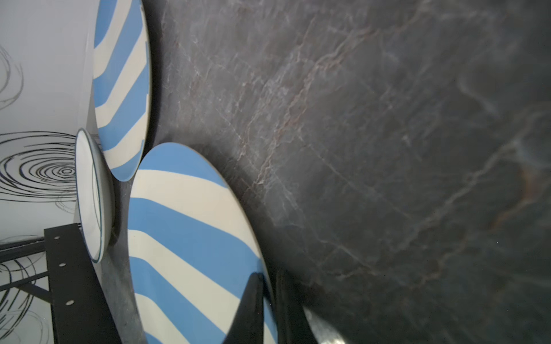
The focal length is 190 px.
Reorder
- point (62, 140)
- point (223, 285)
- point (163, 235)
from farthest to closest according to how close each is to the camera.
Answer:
point (62, 140) > point (163, 235) > point (223, 285)

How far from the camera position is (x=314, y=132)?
0.083 meters

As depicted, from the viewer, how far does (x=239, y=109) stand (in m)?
0.110

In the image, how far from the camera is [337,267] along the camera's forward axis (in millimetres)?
81

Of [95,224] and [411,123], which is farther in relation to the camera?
[95,224]

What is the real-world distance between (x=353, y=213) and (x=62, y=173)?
76.4 centimetres

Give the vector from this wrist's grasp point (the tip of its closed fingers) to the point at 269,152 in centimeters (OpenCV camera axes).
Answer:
(-0.1, -6.0, 0.4)

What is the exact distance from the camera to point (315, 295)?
0.088 m

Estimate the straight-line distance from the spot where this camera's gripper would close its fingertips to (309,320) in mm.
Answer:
24

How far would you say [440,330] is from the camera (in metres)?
0.061

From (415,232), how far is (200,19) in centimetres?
15.9

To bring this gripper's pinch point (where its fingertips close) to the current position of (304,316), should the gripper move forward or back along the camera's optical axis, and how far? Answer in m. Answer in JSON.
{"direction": "back", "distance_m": 0.028}

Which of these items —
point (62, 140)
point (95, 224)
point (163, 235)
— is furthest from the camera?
point (62, 140)

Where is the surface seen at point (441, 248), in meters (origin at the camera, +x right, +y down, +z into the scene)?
(0.053, 0.022, 0.060)

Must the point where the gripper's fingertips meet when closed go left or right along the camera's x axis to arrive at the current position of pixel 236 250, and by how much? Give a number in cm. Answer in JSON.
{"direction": "left", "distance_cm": 2.0}

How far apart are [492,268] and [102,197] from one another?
338mm

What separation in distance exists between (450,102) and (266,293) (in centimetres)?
10.0

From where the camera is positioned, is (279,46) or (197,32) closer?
(279,46)

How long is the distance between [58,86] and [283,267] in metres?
0.517

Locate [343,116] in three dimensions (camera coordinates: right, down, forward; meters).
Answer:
(0.028, -0.020, 0.075)

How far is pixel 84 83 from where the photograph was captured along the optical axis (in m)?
0.373

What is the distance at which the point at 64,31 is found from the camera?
302mm

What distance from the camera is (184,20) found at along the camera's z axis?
138 millimetres

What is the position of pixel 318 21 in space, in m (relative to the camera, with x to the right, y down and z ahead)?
(0.020, -0.057, 0.078)

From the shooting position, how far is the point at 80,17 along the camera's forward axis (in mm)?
297

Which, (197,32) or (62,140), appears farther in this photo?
(62,140)

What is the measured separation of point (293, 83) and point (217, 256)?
0.106 m
